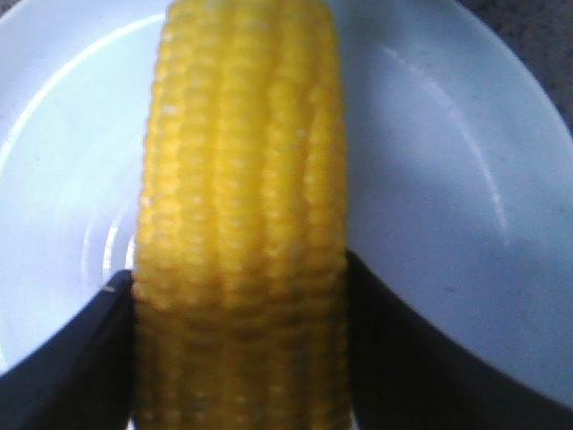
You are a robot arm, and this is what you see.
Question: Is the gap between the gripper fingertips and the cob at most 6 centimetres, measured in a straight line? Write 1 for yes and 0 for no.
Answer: 1

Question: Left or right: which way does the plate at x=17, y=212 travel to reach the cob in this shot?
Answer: right

